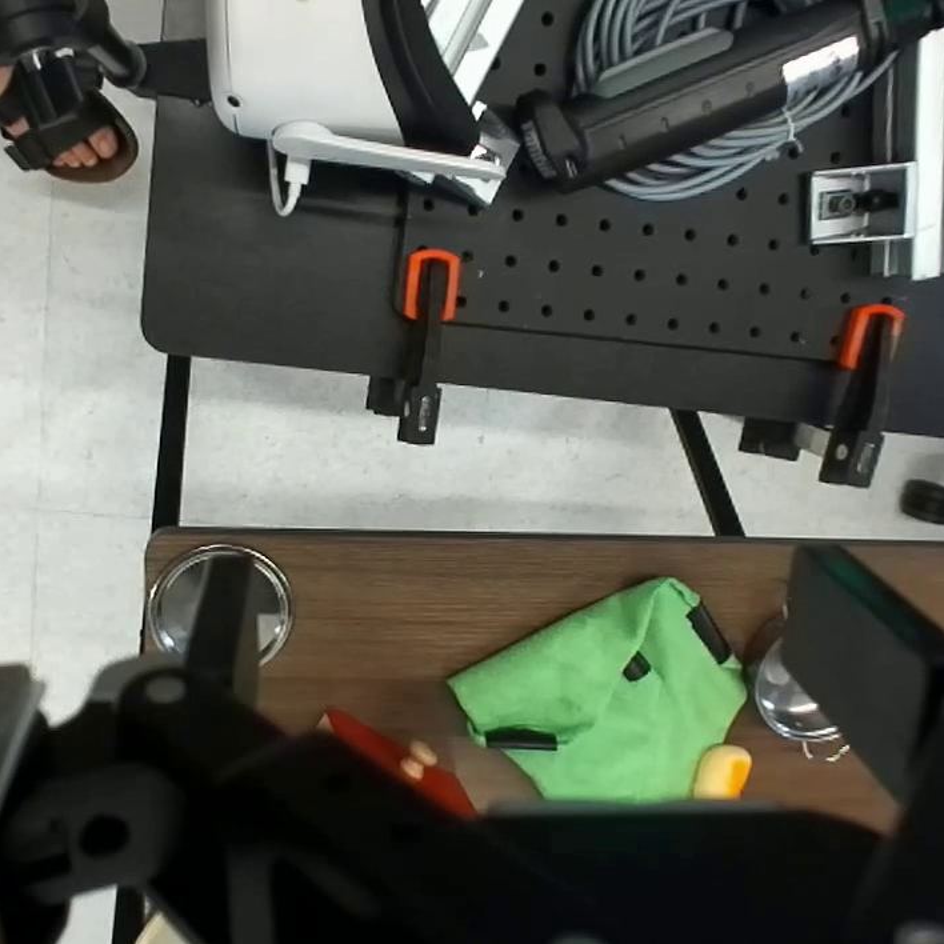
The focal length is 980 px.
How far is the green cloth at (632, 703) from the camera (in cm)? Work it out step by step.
True size ≈ 17.6 cm
Endpoints: (516, 765), (731, 651)
Size in the image = √((731 - 516)² + (765 - 651)²) = 243 px
Depth = focal length · true size / size in the image = 980 · 17.6 / 243 = 71.0 cm
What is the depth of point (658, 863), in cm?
8.8
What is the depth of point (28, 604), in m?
1.436
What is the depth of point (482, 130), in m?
0.506
